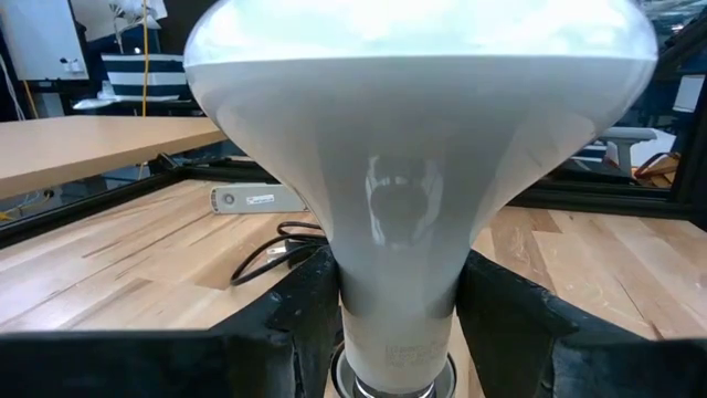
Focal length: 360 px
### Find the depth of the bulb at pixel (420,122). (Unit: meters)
Estimated at 0.058 m.

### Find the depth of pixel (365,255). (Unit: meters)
Estimated at 0.085 m.

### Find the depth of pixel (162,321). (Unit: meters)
Estimated at 0.251 m.

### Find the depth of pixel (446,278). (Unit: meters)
Estimated at 0.089 m.

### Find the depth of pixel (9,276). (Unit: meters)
Estimated at 0.309 m.

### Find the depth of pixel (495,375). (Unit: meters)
Estimated at 0.079 m.

